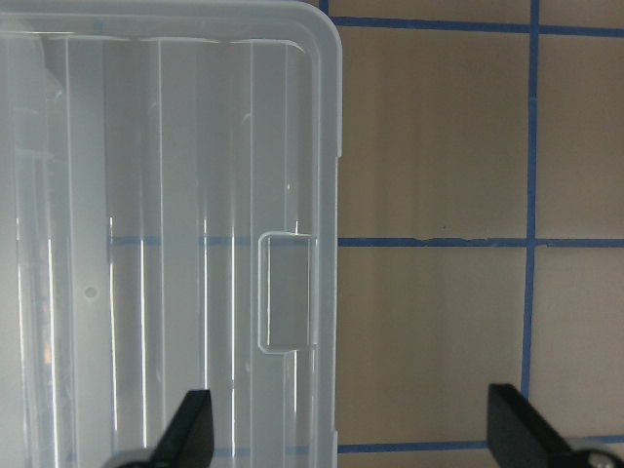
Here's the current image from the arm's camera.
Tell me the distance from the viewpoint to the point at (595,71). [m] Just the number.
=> 0.506
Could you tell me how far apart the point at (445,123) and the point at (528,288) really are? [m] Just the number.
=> 0.211
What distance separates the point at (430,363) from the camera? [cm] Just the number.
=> 51.7
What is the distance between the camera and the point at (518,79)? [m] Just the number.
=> 0.501
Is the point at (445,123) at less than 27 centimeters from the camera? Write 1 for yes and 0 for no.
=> 0
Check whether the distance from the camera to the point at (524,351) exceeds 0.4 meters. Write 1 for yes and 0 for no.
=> 1
